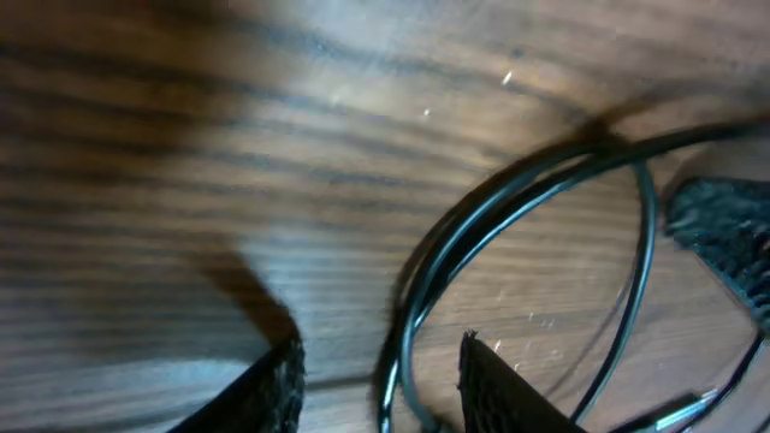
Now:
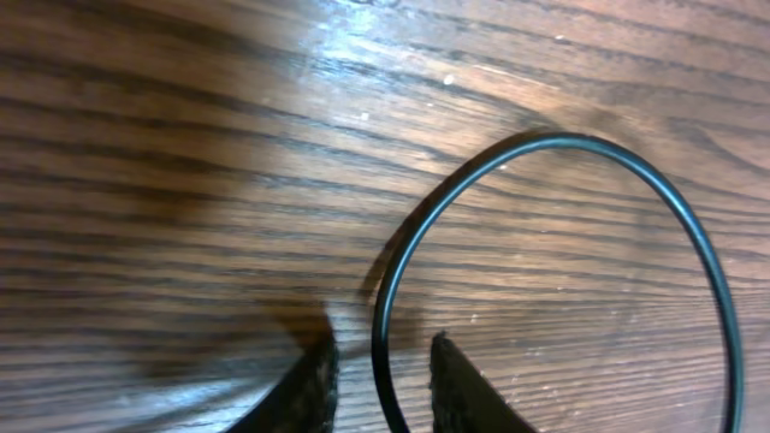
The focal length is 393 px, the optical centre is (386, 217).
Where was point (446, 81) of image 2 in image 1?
[506, 78]
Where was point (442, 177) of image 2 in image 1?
[490, 172]
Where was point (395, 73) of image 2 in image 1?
[459, 71]
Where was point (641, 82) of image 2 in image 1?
[687, 78]
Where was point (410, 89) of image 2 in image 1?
[472, 87]
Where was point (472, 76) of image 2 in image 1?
[531, 73]
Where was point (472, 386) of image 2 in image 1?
on the gripper
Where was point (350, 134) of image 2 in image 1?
[411, 130]
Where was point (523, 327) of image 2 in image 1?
[541, 303]
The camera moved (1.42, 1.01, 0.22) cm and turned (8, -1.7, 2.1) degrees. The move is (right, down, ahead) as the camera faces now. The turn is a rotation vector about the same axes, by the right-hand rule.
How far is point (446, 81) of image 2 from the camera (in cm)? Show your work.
Same point in image 1: (506, 78)
Lens distortion: small
Corrected for the turn = (506, 78) rotated by (-8, 1.7, -2.1) degrees = (510, 132)
Disparity in x = 510 - 446 = 64 px
Pixels from centre = 510 - 386 = 124 px
Depth = (focal length * move right - pixels from centre * move ahead) / disparity = (393 * 1.42 - 124 * 0.22) / 64 = (558.06 - 27.28) / 64 = 530.78 / 64 = 8.3 cm
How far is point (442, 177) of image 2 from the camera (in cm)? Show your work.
Same point in image 1: (490, 172)
Lens distortion: small
Corrected for the turn = (490, 172) rotated by (-8, 1.7, -2.1) degrees = (501, 223)
Disparity in x = 501 - 442 = 59 px
Pixels from centre = 501 - 386 = 115 px
Depth = (focal length * move right - pixels from centre * move ahead) / disparity = (393 * 1.42 - 115 * 0.22) / 59 = (558.06 - 25.3) / 59 = 532.76 / 59 = 9.0 cm
